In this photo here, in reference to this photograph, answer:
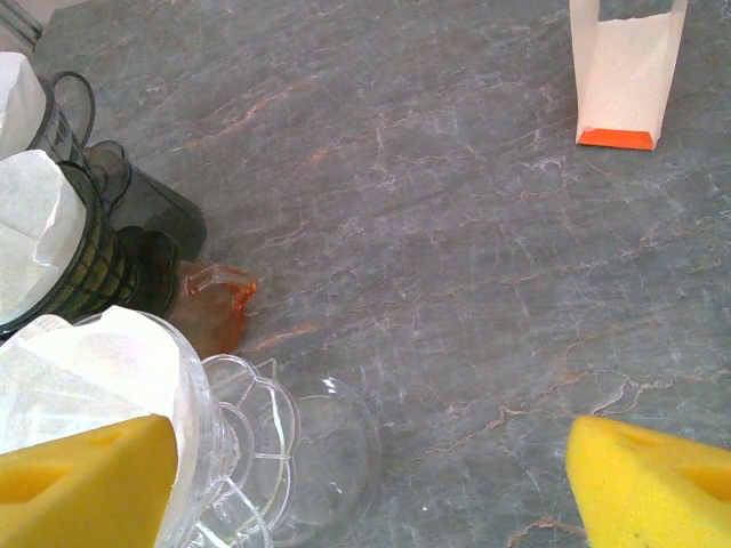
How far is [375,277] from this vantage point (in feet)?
1.175

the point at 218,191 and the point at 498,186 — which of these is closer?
the point at 498,186

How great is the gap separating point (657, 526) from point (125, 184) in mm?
378

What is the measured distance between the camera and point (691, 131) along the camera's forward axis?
12.64 inches

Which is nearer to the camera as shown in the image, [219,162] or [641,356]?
[641,356]

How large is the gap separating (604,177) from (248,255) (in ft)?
0.987

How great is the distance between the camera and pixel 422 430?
304mm

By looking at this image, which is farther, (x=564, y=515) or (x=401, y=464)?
(x=401, y=464)

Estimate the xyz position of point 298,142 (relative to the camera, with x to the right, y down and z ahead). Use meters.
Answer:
(-0.071, -0.127, 0.440)

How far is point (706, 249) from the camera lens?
289mm

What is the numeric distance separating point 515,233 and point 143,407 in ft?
0.892

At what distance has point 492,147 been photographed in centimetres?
36.9

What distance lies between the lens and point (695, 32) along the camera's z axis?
0.350 meters

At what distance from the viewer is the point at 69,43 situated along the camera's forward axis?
2.192 ft

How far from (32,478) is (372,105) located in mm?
409

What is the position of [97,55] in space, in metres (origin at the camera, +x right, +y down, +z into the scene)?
(-0.387, -0.305, 0.628)

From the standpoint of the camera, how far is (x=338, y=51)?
18.55 inches

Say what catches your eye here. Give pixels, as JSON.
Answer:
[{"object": "clear glass dripper", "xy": [254, 440]}]
